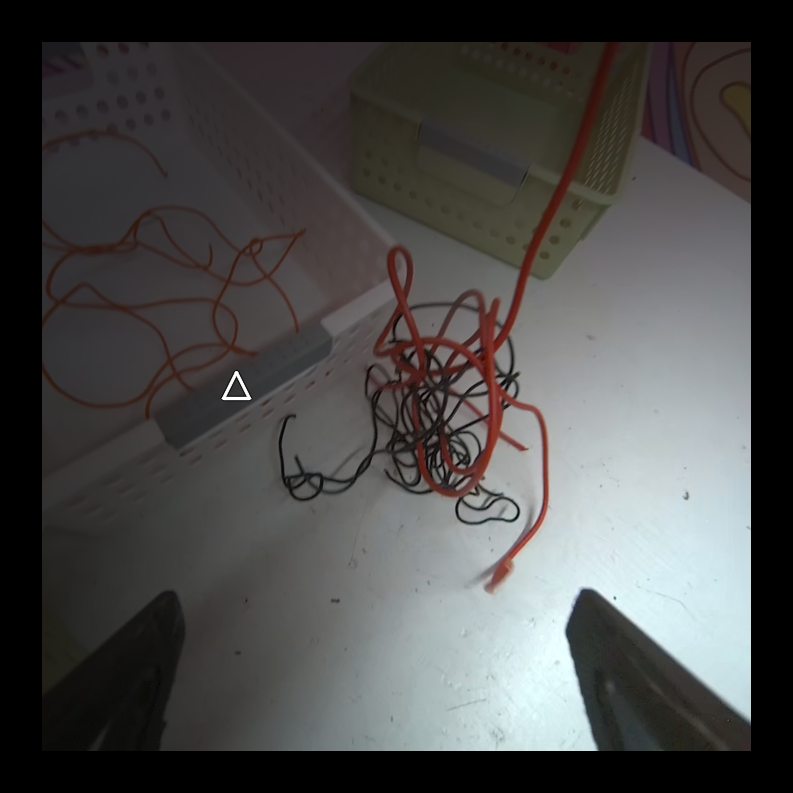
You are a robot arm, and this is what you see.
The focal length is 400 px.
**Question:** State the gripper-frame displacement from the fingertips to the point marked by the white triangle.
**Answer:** Left 0.057 meters; up 0.015 meters; forward 0.088 meters

